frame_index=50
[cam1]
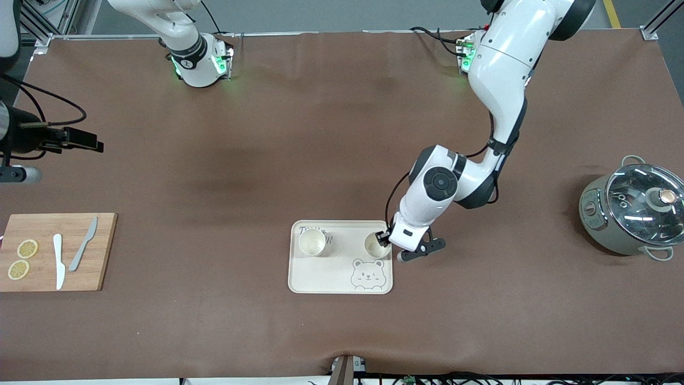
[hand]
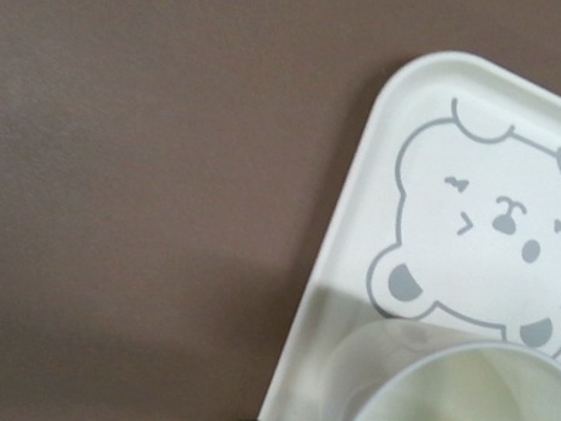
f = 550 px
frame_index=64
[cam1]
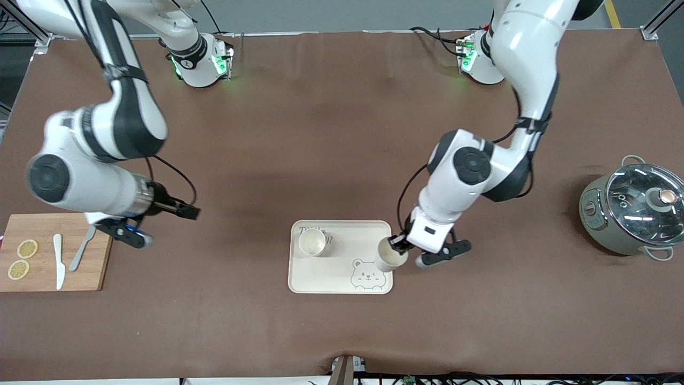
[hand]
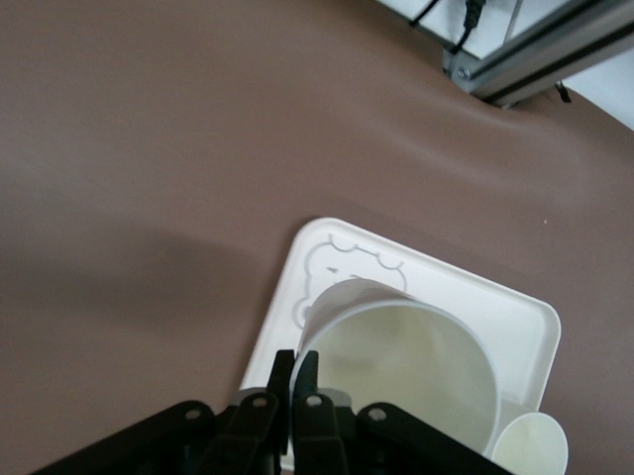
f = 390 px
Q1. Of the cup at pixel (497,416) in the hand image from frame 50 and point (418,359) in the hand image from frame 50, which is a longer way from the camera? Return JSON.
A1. {"result": "cup at pixel (497,416) in the hand image from frame 50"}

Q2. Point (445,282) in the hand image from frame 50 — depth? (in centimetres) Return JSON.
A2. {"result_cm": 20.9}

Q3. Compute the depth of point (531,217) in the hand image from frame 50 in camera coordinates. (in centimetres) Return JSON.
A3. {"result_cm": 21.3}

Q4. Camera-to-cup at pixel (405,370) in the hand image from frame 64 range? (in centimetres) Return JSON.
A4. {"result_cm": 19.5}

